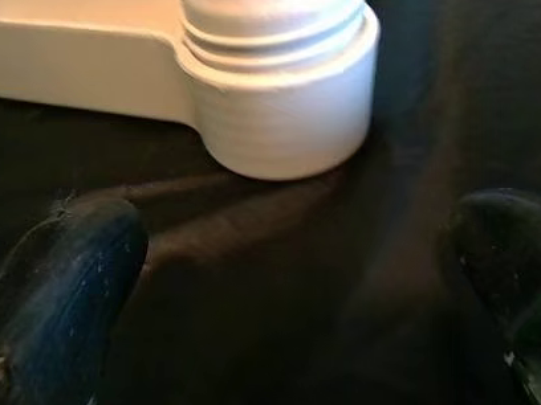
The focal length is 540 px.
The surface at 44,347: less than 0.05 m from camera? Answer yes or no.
No.
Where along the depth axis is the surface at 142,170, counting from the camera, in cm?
16.3
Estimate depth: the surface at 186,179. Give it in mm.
157
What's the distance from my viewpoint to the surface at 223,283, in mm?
127
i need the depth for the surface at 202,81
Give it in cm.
13.2
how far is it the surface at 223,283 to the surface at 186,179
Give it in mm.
42
